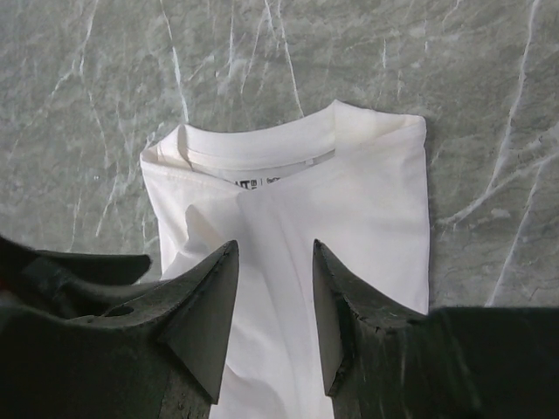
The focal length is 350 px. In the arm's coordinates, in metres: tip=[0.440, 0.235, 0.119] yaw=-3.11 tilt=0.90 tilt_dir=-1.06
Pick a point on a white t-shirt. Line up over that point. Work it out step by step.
White t-shirt: pixel (336, 176)
Going straight down, the gripper lands at: (355, 221)
Gap right in the picture ≈ -0.011 m
Gap up in the picture ≈ 0.030 m
Picture right, in the arm's axes = (cos(yaw), sin(yaw)) = (cos(-3.11), sin(-3.11)) = (-1.000, -0.032)
Picture up, in the arm's axes = (-sin(yaw), cos(yaw)) = (0.032, -1.000)
Move = gap right × picture right + gap up × picture up = -0.011 × (-1.000, -0.032) + 0.030 × (0.032, -1.000) = (0.012, -0.030) m
New position = tip + move = (0.440, 0.235) + (0.012, -0.030) = (0.452, 0.205) m
Length of the move = √(0.012² + (-0.030)²) = 0.032 m
Lined up already (within 0.02 m)? 0.032 ≥ 0.02, so no
